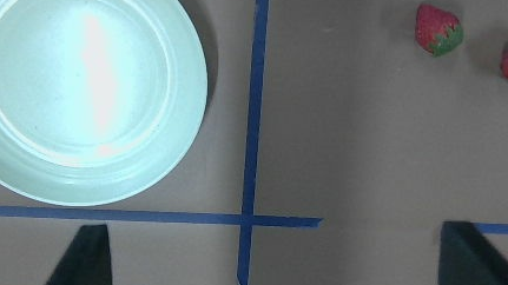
(1) What's the along-axis gap between the gripper tips and the strawberry at column 439, row 27? Use a full sentence.
Solution: Projected onto the approach axis, the distance from the fingertips to the strawberry at column 439, row 27 comes to 241mm.
(2) How far to go forward till I'm level with the plate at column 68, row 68? Use a full sentence.
Solution: Only counting the approach direction, the plate is forward of the fingertip plane by 259mm.
(3) What planar move lines the claw up with the strawberry at column 439, row 27, no forward motion? Use a full sentence.
Solution: The sideways and vertical offset from the gripper's axis to the strawberry at column 439, row 27 is 126mm to the right and 43mm up.
(4) L/R offset to the plate from the tips? Use a full sentence.
Solution: To line the gripper up with the plate, it needs to move 141mm to the left.
